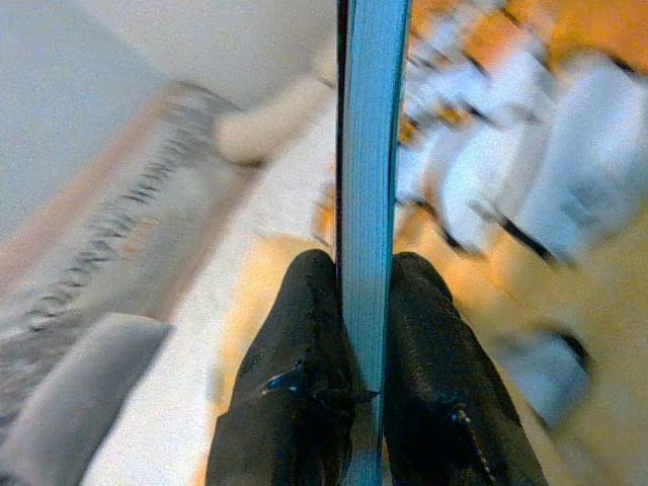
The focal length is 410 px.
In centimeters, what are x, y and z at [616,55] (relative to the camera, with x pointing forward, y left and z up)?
(24.0, -17.2, 10.9)

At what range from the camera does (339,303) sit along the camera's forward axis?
77 millimetres

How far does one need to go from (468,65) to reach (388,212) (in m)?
0.414

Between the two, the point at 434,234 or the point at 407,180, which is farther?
the point at 407,180

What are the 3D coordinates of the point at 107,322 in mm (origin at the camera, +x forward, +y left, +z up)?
(966, 508, -194)

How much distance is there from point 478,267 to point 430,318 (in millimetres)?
179

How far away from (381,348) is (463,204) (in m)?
0.226

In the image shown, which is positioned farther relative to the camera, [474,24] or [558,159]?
[474,24]

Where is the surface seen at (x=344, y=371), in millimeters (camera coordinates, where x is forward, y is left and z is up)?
(67, -3, -21)

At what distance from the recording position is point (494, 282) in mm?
219

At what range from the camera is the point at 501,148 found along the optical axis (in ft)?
0.910

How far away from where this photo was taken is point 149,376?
89.2 centimetres

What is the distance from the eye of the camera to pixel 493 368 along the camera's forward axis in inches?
2.62

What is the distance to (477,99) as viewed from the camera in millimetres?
351

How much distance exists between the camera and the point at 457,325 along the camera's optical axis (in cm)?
7.0

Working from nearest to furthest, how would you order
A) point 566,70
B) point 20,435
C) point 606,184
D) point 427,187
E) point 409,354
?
point 409,354 → point 606,184 → point 566,70 → point 427,187 → point 20,435

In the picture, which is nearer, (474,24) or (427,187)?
(427,187)

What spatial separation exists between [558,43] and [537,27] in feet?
0.175

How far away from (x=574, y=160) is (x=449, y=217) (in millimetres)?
85

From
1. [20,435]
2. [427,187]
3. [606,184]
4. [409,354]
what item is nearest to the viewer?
[409,354]

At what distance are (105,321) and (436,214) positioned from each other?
0.921m

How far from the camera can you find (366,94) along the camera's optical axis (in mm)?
68

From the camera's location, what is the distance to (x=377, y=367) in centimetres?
7.3
